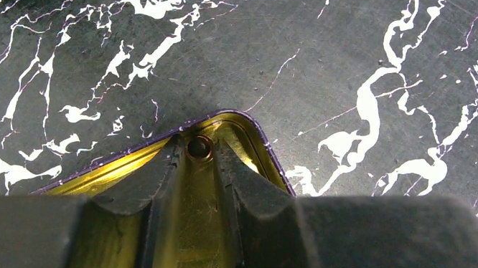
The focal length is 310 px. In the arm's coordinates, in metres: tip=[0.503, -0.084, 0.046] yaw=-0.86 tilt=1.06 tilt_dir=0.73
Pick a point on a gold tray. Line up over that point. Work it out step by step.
Gold tray: pixel (252, 140)
Where the gripper would land: (199, 145)
Gap right in the image ≈ 0.029 m
Gap up in the image ≈ 0.003 m
Image right, in the arm's axes = (cos(yaw), sin(yaw)) = (cos(-0.86), sin(-0.86)) = (0.652, -0.758)
Image up, in the arm's axes = (-sin(yaw), cos(yaw)) = (0.758, 0.652)
Move = gap right × image right + gap up × image up = 0.029 × (0.652, -0.758) + 0.003 × (0.758, 0.652) = (0.021, -0.020) m
Target = tip + move = (0.503, -0.084) + (0.021, -0.020) = (0.524, -0.104) m
Length of the move = √(0.021² + (-0.020)²) = 0.029 m
Lined up before the move (within 0.02 m)? 0.029 ≥ 0.02, so no
